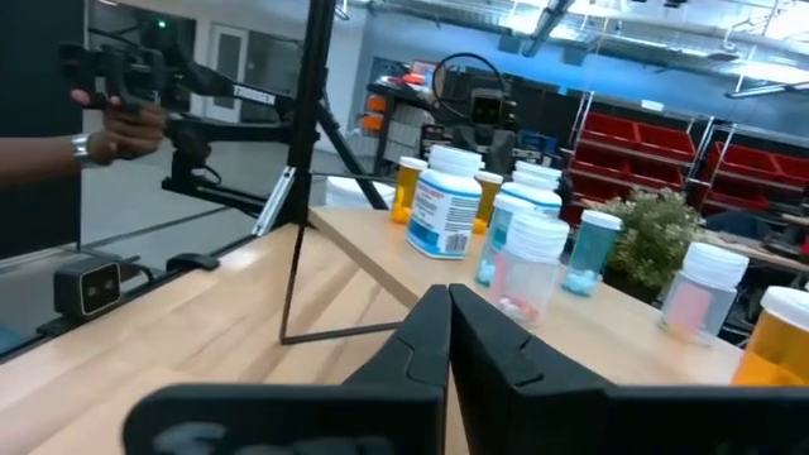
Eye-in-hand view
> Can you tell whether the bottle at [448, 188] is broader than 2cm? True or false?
true
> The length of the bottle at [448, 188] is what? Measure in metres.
0.083m
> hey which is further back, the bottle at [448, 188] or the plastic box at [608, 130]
the plastic box
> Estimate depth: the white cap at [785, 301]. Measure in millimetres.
143mm
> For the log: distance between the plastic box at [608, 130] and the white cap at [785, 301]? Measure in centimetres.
426.8cm
